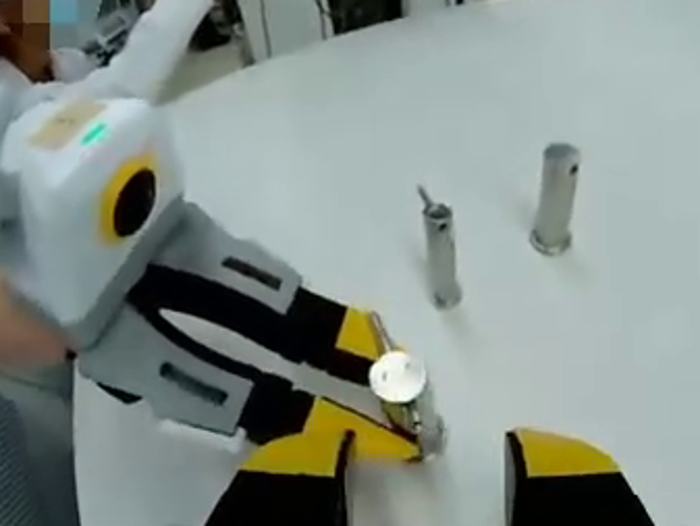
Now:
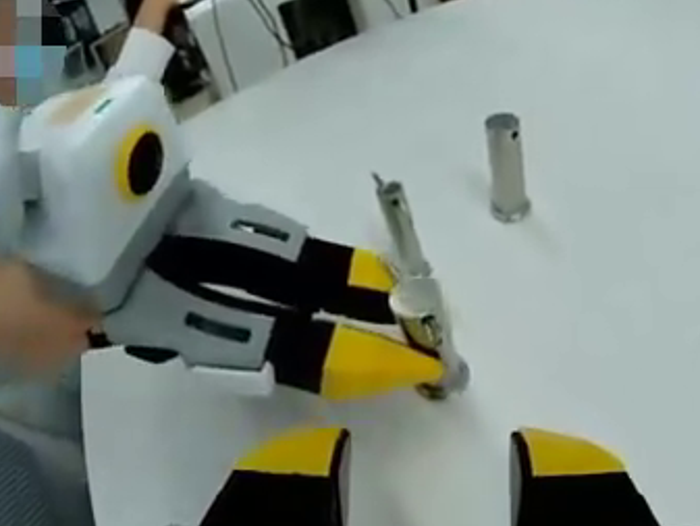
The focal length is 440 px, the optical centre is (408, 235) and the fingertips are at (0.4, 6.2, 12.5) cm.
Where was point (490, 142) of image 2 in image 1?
[546, 171]
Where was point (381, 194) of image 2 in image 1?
[427, 215]
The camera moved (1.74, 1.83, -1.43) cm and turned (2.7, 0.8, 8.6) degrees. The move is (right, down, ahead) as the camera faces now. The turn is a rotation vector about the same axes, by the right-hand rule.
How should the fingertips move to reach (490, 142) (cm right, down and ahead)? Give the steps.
Match in image 1: (546, 171)
Lens distortion: too large to triangulate
Depth by eye ~ 23.4 cm
Right of the camera ~ 4.5 cm
Down from the camera ~ -5.1 cm
From the fingertips = (right, down, depth) - fingertips = (4.5, -5.1, 23.4) - (0.4, 6.2, 12.5) = (4.1, -11.3, 10.9) cm
Between the fingers? no
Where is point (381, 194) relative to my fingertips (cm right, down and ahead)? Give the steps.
Match in image 1: (427, 215)
Lens distortion: small
With the camera's turn undone = (427, 215) rotated by (-2.7, -0.8, -8.6) degrees = (419, 234)
Shift in y = 234 - 194 = 40 px
Pixels from centre = 234 - 235 = -1 px
Depth = (focal length * move down - pixels from centre * move ahead) / shift = (440 * 1.83 - (-1) * (-1.43)) / 40 = (805.2 - 1.43) / 40 = 803.77 / 40 = 20.1 cm
Right of the camera = (x - centre x) * depth / focal length = (381 - 408) * 20.1 / 440 = -1.2 cm
Down from the camera = (y - centre y) * depth / focal length = (194 - 235) * 20.1 / 440 = -1.9 cm
From the fingertips = (right, down, depth) - fingertips = (-1.2, -1.9, 20.1) - (0.4, 6.2, 12.5) = (-1.6, -8.1, 7.6) cm
Between the fingers? no
